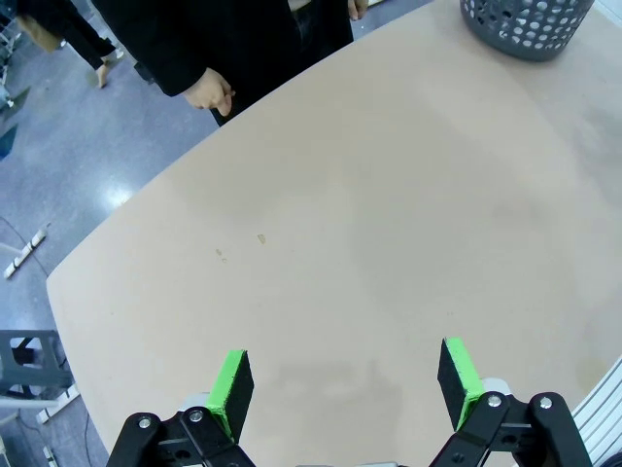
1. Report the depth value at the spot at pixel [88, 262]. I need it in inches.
18.6
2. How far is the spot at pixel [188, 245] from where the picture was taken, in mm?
444
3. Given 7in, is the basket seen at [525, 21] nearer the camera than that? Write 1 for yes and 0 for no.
0
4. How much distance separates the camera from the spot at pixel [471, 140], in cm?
40.6
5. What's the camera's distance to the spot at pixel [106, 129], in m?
1.746
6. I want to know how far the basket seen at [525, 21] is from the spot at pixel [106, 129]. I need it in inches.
81.1
